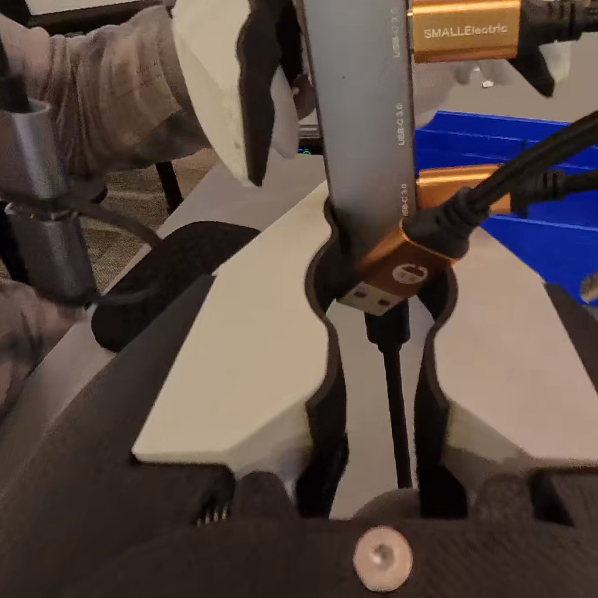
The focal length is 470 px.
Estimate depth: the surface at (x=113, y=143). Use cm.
Somewhere near 38.9 centimetres.
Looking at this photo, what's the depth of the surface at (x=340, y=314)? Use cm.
Roughly 46.5 centimetres.
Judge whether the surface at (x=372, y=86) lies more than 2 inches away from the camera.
Yes
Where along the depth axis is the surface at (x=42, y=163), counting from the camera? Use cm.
About 14.2 centimetres.
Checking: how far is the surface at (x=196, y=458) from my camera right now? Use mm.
Around 70 millimetres.
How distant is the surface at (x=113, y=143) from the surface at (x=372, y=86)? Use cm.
Estimated: 34.8 centimetres.
